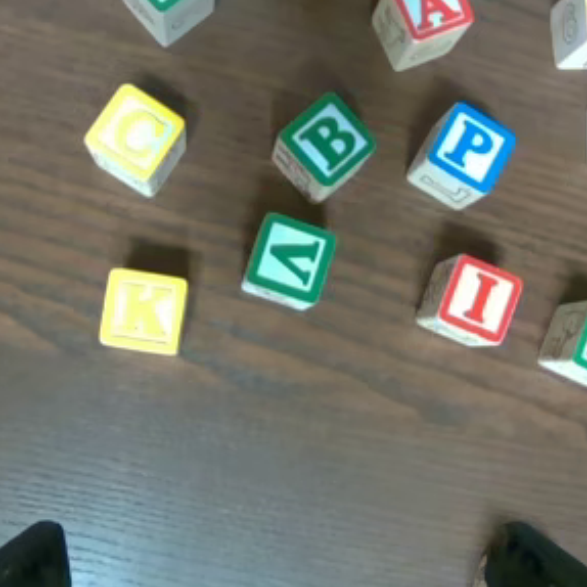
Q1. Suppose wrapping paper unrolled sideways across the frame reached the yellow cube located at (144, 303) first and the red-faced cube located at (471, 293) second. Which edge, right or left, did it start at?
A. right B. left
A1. B. left

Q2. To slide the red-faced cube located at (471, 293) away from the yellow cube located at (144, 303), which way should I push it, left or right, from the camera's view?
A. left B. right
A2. B. right

